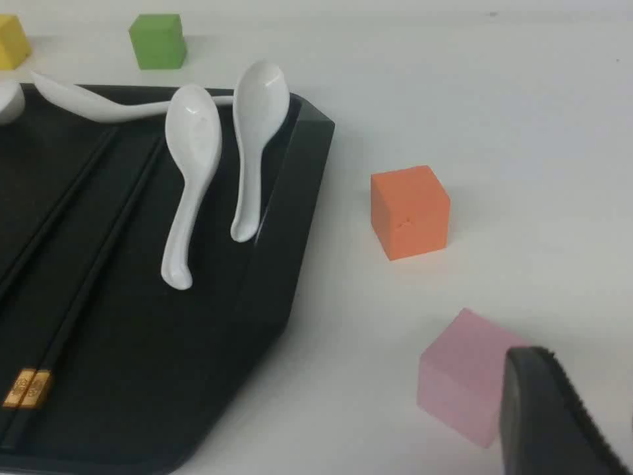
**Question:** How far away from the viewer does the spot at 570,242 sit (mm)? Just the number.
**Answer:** 326

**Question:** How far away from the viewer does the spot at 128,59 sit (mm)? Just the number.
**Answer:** 549

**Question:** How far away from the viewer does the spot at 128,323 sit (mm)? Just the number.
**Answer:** 304

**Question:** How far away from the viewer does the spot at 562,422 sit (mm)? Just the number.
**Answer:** 86

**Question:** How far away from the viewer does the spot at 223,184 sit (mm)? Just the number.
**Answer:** 384

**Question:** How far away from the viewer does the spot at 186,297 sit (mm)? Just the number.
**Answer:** 315

